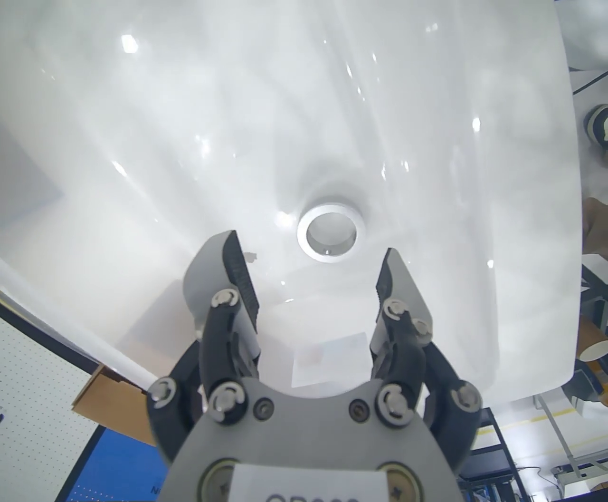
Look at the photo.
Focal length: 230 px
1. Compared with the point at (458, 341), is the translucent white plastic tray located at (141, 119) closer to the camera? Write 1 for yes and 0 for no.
1
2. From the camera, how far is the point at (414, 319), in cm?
9.0 cm
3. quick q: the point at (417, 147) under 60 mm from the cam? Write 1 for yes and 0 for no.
0
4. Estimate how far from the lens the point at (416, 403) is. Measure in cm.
6.1 cm
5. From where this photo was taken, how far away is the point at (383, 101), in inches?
5.0 in
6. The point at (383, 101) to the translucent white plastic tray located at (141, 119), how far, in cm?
15.4 cm
